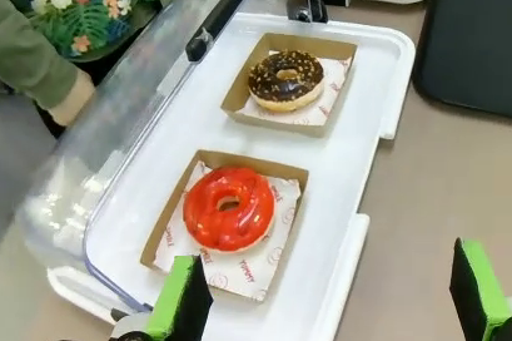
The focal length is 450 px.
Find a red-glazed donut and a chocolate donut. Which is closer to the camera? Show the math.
Red-glazed donut: pixel (228, 208), depth ≈ 43.6 cm
Chocolate donut: pixel (287, 80), depth ≈ 53.5 cm
Compare the depths: 43.6 < 53.5
Closer: red-glazed donut
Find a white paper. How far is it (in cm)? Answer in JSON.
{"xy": [242, 272], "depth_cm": 41.7}
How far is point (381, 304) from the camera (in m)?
0.386
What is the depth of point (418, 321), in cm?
37.0
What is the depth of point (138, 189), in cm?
50.2
